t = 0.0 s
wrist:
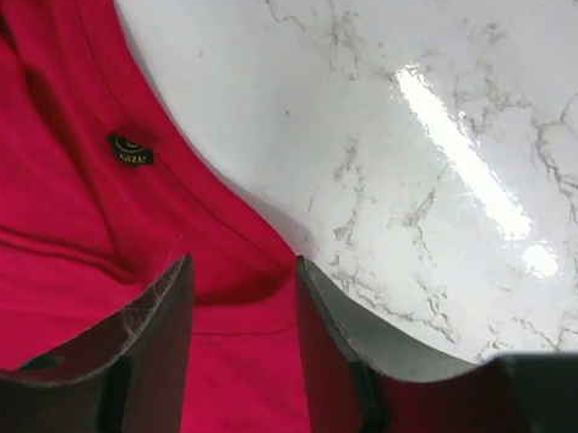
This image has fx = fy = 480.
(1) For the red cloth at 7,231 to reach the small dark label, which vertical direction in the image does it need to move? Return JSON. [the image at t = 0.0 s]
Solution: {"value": "up"}
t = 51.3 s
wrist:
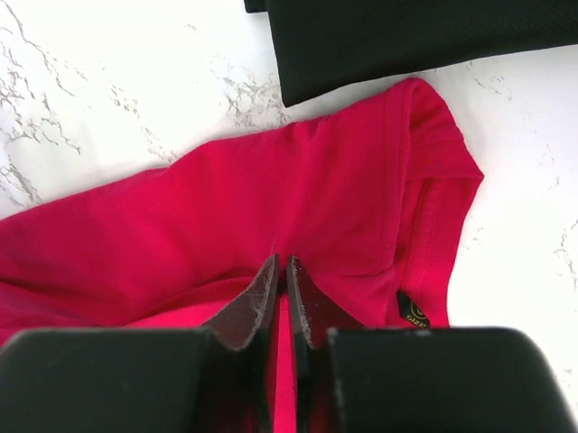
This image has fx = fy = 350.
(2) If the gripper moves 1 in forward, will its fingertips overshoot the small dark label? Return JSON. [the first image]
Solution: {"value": false}
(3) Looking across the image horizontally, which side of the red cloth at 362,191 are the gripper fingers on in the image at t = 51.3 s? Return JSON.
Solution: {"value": "left"}
